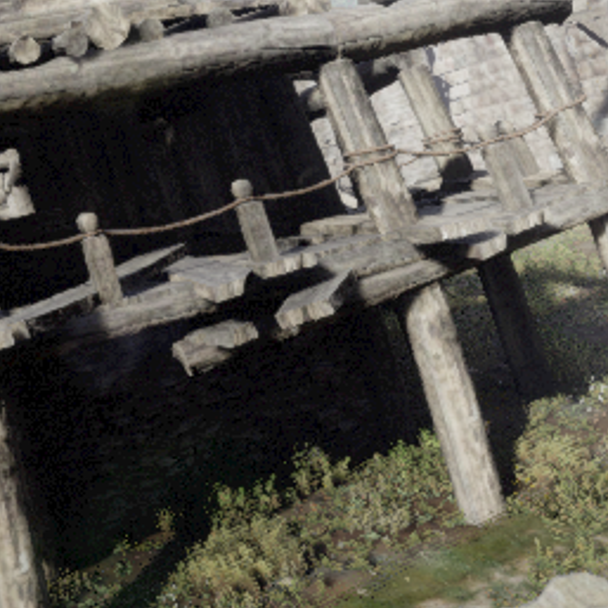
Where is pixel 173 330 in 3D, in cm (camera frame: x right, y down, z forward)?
(-127, 23, 726)

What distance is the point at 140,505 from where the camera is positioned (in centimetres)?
879

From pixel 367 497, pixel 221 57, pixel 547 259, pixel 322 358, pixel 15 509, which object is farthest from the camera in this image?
pixel 547 259

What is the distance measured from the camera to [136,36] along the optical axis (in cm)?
691

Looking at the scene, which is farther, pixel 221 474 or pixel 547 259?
pixel 547 259

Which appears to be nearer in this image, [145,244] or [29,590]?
[29,590]

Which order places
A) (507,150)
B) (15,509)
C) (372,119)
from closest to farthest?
(15,509), (372,119), (507,150)

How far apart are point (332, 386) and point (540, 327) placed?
5666 mm

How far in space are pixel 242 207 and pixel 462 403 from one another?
2.76 meters

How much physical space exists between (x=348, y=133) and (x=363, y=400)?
12.1 feet

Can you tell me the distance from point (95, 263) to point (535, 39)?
17.7 feet

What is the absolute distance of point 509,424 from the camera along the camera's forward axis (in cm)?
1038

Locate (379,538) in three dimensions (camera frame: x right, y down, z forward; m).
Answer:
(0.61, 2.17, 8.05)

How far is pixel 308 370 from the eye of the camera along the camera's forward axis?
380 inches

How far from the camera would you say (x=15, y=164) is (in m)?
14.9

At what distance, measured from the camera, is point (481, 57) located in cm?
2226

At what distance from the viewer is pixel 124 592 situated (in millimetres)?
7599

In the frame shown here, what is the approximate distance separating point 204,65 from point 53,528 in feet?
16.4

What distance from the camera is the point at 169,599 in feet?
24.2

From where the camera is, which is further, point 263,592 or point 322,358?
point 322,358

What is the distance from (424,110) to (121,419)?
229 inches

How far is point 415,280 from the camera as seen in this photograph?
757 cm

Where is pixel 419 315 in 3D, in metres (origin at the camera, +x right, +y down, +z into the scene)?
(1.02, 0.05, 7.77)
